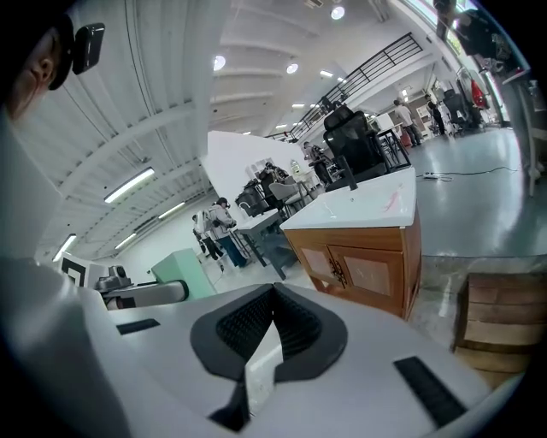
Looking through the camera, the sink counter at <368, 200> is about 0.39 meters away.
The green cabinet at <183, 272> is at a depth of 0.13 meters.
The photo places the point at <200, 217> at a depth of 2.09 meters.
